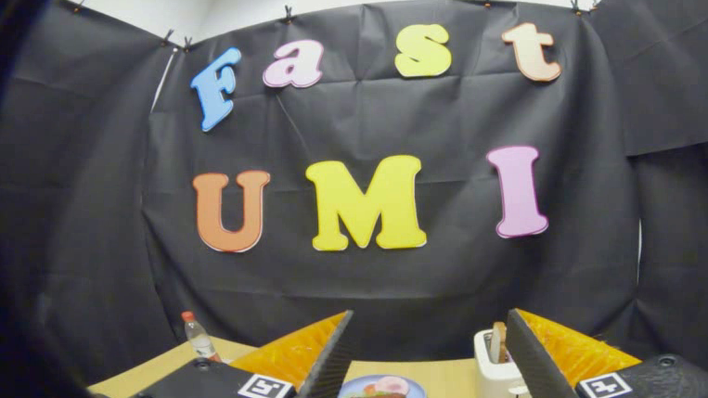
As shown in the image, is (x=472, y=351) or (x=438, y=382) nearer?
(x=438, y=382)

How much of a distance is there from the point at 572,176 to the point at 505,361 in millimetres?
665

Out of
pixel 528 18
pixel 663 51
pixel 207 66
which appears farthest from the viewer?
pixel 207 66

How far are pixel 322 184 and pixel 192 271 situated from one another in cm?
64.1

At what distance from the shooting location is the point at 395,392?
0.54m

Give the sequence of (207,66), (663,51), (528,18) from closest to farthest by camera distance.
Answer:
(663,51)
(528,18)
(207,66)

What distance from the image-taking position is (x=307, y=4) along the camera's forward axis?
102.3cm

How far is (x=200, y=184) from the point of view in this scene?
976 millimetres

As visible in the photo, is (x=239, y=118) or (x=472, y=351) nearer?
(x=472, y=351)

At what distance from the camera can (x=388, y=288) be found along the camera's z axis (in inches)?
32.37

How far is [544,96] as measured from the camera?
30.42 inches

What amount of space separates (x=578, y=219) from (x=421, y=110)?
622 mm

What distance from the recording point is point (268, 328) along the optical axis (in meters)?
0.89

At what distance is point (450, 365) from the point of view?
0.64m

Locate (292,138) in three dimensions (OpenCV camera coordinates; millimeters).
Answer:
(-202, -212, 921)

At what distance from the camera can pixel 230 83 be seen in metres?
1.00

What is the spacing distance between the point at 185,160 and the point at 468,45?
1136 millimetres

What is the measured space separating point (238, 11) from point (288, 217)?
1.20m

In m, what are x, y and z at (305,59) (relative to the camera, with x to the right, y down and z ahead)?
(-0.204, -0.551, 0.950)

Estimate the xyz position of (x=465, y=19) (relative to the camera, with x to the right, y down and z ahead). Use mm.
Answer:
(361, -773, 868)

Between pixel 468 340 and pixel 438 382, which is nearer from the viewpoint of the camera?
pixel 438 382

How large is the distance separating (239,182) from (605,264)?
1.21m

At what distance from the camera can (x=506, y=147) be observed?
0.79 metres
